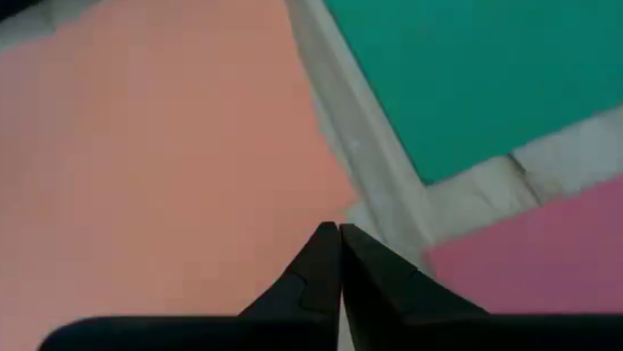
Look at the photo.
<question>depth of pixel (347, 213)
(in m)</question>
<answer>0.178 m</answer>
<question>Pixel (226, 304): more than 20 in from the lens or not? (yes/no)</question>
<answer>no</answer>
